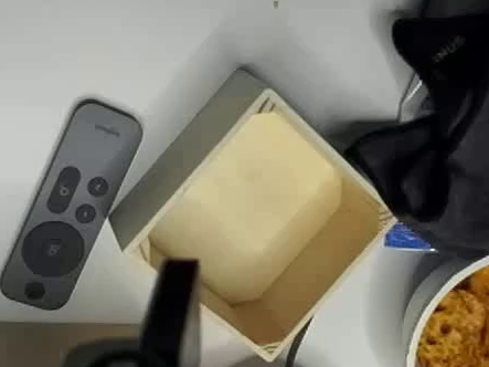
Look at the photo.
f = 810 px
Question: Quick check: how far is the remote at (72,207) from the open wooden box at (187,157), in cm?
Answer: 8.3 cm

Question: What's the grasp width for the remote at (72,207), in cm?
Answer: Close to 4.6 cm.

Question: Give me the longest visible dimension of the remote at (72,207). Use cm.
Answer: It comes to about 14.4 cm.

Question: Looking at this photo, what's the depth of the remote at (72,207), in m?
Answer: About 0.523 m from the camera.

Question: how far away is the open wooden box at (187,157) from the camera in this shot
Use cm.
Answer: Somewhere near 50.7 cm.

